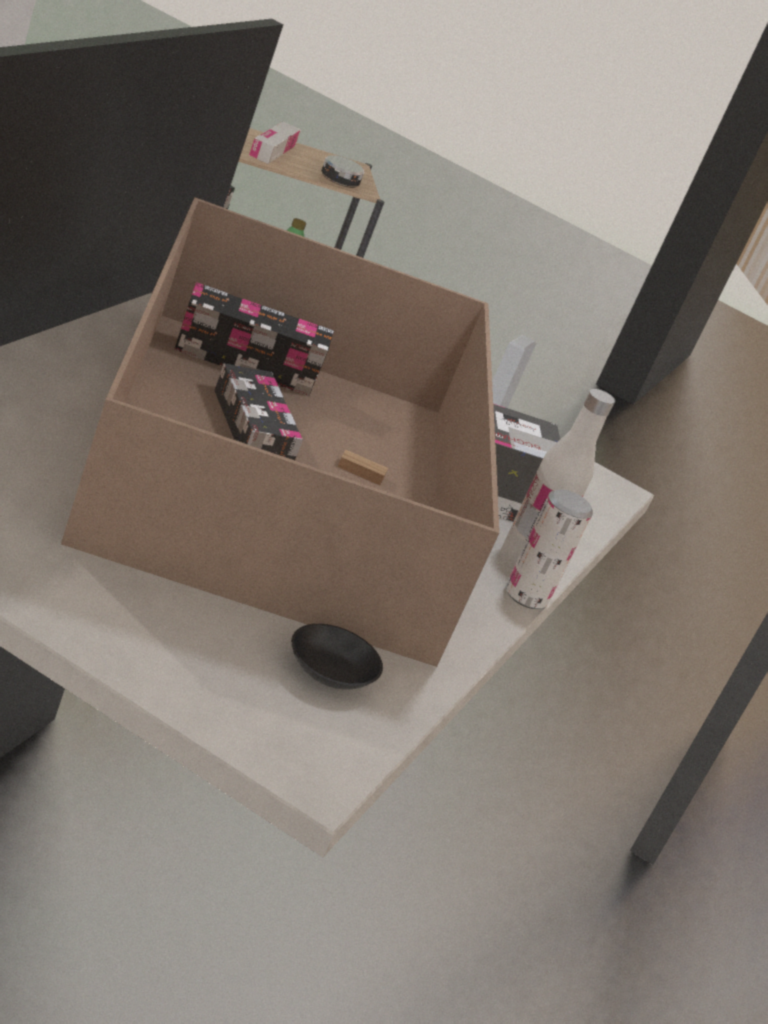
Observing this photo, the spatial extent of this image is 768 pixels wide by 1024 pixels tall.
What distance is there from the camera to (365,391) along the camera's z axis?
2154 millimetres

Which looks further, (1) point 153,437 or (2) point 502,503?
(2) point 502,503

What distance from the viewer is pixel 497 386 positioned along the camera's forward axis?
3.338 meters

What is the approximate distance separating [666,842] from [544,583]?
1.409 metres

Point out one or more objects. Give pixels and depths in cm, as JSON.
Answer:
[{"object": "bowl", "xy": [336, 656], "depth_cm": 160.8}]

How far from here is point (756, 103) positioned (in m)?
4.585

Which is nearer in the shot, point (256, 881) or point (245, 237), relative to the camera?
point (245, 237)

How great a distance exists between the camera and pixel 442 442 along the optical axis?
2063mm

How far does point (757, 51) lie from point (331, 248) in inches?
112.91

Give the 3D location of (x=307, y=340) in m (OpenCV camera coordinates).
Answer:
(-0.095, -0.213, 2.016)

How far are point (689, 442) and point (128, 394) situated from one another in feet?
10.745

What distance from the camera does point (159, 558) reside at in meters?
1.613

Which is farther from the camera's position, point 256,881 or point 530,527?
point 256,881

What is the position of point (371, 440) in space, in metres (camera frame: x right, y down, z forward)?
(-0.016, -0.090, 2.039)

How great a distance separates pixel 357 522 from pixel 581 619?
7.458 feet

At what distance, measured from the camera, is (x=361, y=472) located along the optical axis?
1.943 meters

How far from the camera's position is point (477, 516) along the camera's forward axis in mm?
1688

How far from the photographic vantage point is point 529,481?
1.966m
